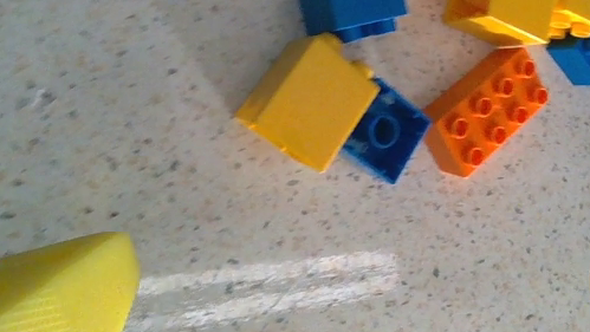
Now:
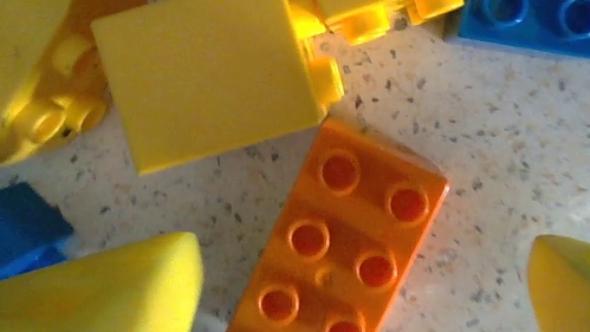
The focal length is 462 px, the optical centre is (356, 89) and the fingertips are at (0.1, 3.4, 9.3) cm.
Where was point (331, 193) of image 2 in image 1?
[523, 75]
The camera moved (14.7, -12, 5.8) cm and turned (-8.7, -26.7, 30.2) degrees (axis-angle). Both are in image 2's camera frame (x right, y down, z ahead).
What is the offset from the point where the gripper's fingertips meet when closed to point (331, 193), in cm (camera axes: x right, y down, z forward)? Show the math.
Same point in image 1: (523, 75)
Lens distortion: small
Without the rotation = (523, 75) rotated by (8.7, 26.7, -30.2) degrees = (774, -198)
Shift in x = 774 - 331 = 443 px
Pixels from centre = 774 - 356 = 418 px
Depth = (focal length * move right - pixels from centre * move ahead) / shift = (462 * 14.7 - 418 * 5.8) / 443 = (6791.4 - 2424.4) / 443 = 4367 / 443 = 9.9 cm
Right of the camera = (x - centre x) * depth / focal length = (331 - 356) * 9.9 / 462 = -0.5 cm
Down from the camera = (y - centre y) * depth / focal length = (193 - 89) * 9.9 / 462 = 2.2 cm
Offset = (right, down, depth) - fingertips = (-0.5, 2.2, 9.9) - (0.1, 3.4, 9.3) = (-0.6, -1.2, 0.6) cm
Between the fingers? maybe
